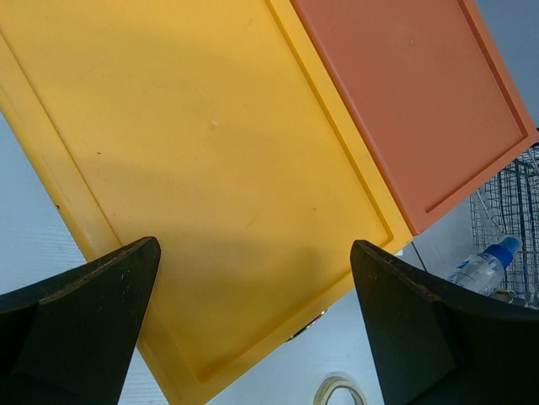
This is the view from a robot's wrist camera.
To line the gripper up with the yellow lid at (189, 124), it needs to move 3.3 cm left.
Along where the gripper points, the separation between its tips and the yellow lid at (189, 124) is 5.5 cm.
